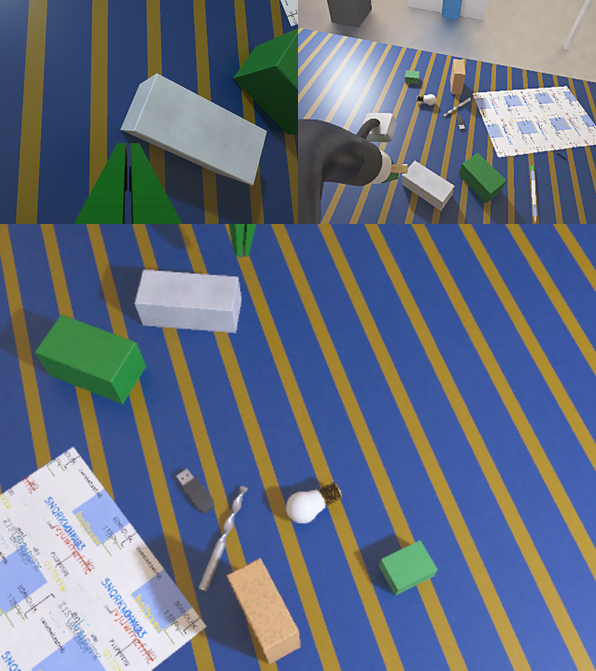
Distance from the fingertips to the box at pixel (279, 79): 14 cm.
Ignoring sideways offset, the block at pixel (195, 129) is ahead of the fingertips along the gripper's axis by 3 cm.
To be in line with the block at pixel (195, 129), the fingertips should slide 4 cm to the right.
